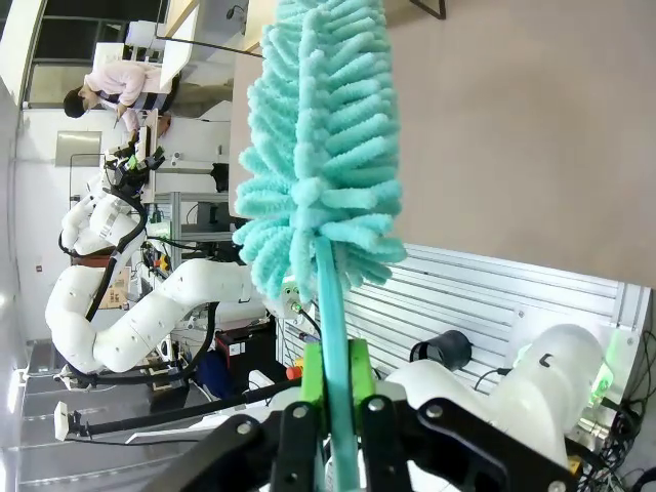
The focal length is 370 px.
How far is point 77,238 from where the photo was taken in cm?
185.6

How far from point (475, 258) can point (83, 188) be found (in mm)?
6277

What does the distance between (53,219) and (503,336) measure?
21.037 ft

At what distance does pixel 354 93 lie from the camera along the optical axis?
0.468ft

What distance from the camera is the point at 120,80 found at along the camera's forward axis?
2053mm

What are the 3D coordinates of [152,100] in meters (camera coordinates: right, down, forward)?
(-1.274, -1.099, 2.308)

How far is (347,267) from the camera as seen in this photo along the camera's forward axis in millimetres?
151

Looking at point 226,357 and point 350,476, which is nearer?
point 350,476

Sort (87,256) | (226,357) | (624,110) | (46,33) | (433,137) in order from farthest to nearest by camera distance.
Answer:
(46,33)
(226,357)
(87,256)
(433,137)
(624,110)

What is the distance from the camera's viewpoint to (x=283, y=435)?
0.307 ft

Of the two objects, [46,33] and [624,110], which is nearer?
[624,110]

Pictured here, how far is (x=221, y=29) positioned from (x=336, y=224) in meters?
2.702

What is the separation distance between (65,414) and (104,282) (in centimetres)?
51.2

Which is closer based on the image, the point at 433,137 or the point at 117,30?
the point at 433,137

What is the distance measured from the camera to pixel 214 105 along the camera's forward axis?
286.9 cm

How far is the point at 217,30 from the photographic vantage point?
2190 mm

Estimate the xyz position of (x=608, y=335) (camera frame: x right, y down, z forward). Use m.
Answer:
(0.430, 0.127, 0.444)

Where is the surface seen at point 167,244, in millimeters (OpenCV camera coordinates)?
(-1055, -57, 2268)

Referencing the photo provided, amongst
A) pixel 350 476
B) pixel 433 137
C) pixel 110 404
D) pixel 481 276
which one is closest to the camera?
pixel 350 476

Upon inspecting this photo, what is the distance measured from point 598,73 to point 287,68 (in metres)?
0.426

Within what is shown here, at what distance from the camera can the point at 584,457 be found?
0.411 metres

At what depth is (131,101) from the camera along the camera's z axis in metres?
2.187

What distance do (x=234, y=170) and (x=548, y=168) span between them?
93.5cm
